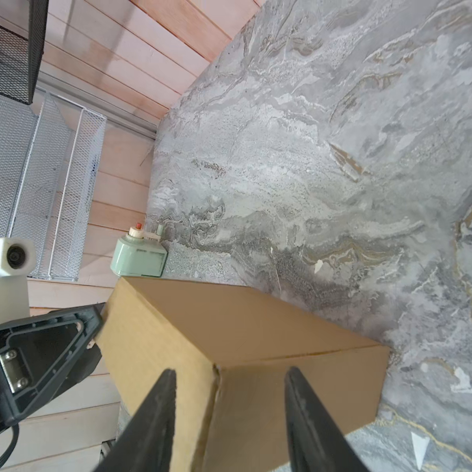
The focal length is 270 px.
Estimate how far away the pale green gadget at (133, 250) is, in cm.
46.2
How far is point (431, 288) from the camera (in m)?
0.177
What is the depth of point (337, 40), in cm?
27.5
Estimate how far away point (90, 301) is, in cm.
62.9
